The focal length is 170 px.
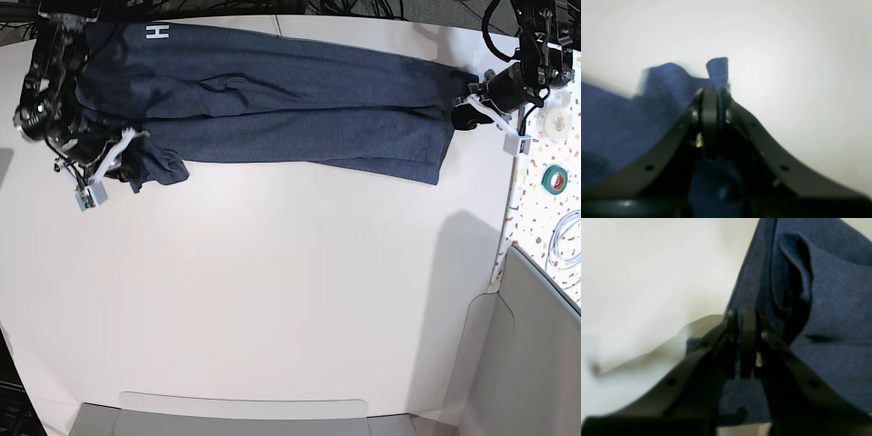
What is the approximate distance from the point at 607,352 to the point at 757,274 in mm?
126

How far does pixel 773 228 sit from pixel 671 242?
8.5cm

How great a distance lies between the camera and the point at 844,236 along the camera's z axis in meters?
0.15

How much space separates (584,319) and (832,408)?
0.14 m

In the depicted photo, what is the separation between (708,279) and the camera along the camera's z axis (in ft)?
0.45

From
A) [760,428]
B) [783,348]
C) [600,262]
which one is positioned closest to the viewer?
[783,348]

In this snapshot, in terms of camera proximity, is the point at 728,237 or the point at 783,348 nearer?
the point at 783,348

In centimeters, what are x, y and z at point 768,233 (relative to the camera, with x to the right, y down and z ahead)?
(3.7, -8.2, 14.1)

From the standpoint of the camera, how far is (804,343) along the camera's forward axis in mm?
151

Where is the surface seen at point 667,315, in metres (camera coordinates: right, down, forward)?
(-0.043, -0.008, 0.130)

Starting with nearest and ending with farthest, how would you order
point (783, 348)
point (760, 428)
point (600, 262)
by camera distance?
point (783, 348), point (600, 262), point (760, 428)

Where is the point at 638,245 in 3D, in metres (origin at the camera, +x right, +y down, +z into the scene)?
(-0.059, -0.055, 0.120)

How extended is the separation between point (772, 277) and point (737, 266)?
31mm

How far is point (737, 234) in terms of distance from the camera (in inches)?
5.43

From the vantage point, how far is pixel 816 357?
15.9 cm

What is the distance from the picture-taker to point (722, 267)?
0.451 ft

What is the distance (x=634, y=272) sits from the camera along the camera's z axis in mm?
121

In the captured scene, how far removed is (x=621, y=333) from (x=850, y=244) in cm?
21.8

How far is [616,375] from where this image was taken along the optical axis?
0.12m

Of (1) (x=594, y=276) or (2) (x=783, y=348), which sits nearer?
(2) (x=783, y=348)

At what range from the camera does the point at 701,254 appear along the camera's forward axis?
5.19 inches

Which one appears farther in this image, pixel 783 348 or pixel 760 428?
pixel 760 428

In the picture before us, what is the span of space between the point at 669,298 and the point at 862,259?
0.20 m
